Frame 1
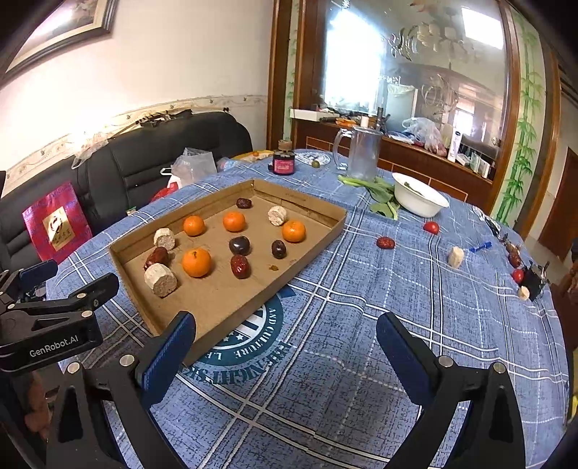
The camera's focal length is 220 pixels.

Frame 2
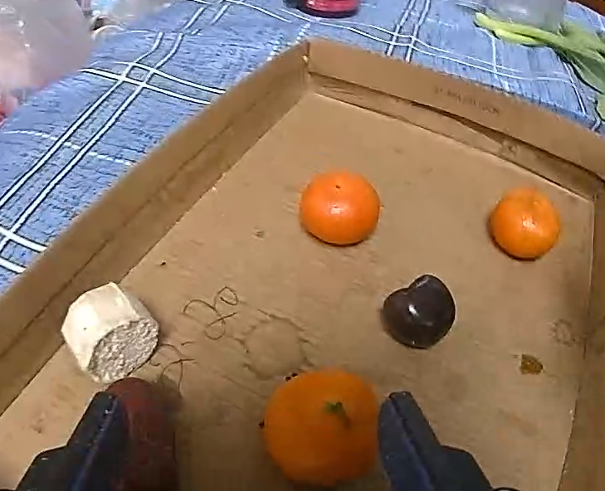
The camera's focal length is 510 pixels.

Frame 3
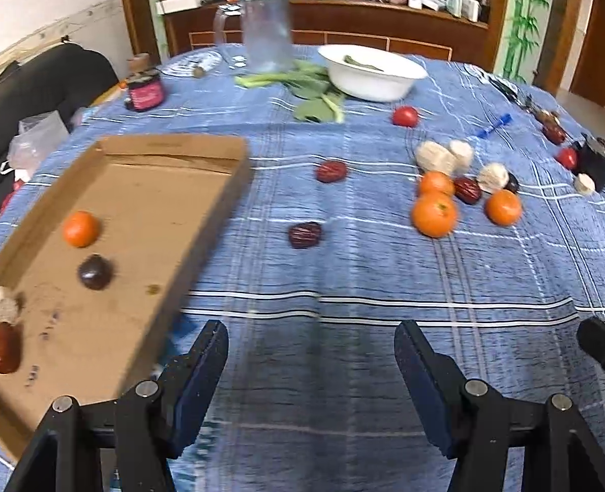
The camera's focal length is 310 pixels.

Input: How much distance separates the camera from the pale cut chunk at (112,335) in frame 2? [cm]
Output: 15.5 centimetres.
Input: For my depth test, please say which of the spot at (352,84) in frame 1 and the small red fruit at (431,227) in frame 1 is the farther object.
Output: The spot at (352,84) in frame 1.
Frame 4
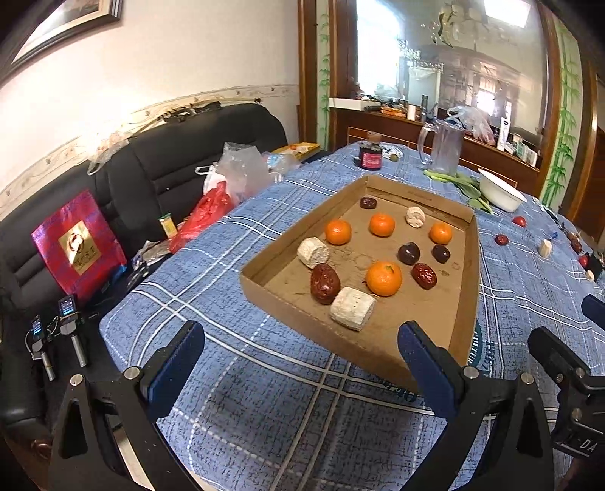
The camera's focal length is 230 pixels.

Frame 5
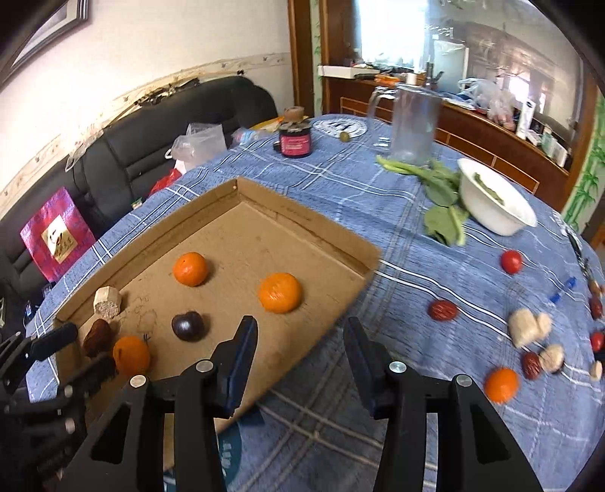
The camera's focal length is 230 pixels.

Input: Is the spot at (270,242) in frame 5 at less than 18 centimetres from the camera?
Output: No.
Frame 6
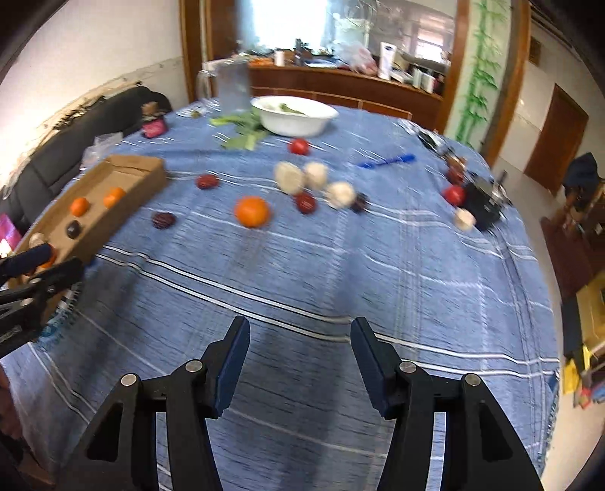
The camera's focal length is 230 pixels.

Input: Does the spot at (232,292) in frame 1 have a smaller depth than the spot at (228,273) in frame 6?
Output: No.
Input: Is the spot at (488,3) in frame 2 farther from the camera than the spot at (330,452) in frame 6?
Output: Yes.
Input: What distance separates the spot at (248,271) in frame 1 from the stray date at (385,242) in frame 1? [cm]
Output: 21.0 centimetres.
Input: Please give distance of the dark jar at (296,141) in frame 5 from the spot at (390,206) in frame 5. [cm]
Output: 19.9 centimetres.
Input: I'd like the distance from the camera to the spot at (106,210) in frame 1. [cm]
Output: 80.7 centimetres.
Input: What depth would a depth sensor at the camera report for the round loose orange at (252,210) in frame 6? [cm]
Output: 21.2 centimetres.
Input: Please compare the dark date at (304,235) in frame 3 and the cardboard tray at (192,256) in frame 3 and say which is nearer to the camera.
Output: The cardboard tray.
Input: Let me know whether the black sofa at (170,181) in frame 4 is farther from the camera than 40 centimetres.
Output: Yes.
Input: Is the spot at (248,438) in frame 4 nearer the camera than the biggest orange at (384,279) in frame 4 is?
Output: Yes.
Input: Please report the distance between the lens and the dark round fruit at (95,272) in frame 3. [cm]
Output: 19.6 centimetres.
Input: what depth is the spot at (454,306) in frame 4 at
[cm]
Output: 20.5 centimetres.
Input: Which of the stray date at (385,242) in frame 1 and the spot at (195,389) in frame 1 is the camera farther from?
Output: The stray date at (385,242) in frame 1.
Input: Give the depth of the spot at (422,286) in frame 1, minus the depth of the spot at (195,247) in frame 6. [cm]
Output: 5.1 centimetres.
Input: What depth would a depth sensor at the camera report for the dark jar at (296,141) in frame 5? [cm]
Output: 35.6 centimetres.
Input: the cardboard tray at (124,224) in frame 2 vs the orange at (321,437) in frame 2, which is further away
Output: The cardboard tray.
